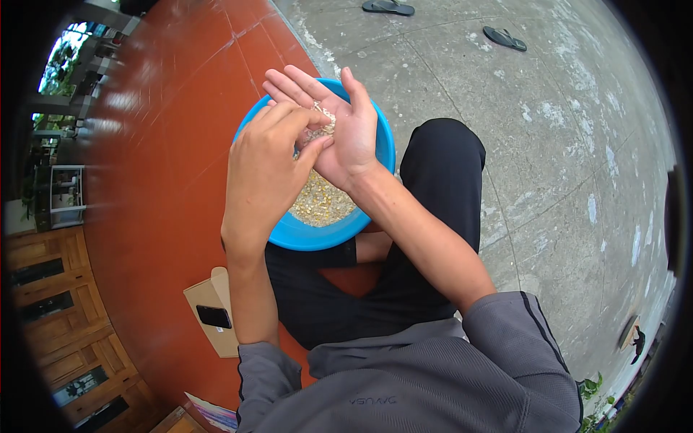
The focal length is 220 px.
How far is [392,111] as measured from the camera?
0.784 meters

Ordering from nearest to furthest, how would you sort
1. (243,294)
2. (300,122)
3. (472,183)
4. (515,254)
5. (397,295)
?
(300,122), (243,294), (472,183), (397,295), (515,254)

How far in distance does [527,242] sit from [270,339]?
3.347ft

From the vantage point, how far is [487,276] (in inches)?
10.89

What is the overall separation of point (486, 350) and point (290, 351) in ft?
2.463

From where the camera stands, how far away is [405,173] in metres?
0.353

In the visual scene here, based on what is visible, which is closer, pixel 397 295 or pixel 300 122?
pixel 300 122

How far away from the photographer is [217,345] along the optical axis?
0.648m

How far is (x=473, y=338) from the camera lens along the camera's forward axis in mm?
230

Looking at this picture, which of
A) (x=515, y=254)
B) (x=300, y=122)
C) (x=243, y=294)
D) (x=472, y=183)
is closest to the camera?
(x=300, y=122)

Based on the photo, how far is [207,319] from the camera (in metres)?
0.632

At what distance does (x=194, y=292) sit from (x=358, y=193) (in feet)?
2.790

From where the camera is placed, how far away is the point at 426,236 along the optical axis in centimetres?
27.2

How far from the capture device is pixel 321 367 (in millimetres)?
436

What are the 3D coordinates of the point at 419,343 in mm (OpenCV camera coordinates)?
(126, 205, 315)

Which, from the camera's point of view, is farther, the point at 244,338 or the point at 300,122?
the point at 244,338

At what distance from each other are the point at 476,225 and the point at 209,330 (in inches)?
35.15

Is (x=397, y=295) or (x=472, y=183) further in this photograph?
(x=397, y=295)

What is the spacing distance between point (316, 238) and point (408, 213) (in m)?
0.237

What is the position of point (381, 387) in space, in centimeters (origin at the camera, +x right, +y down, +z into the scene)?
(4.5, 20.2, 21.2)

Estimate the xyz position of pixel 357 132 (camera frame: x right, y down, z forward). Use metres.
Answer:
(0.014, -0.095, 0.222)

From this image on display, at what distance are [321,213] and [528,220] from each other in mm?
872

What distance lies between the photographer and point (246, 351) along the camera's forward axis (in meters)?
0.288
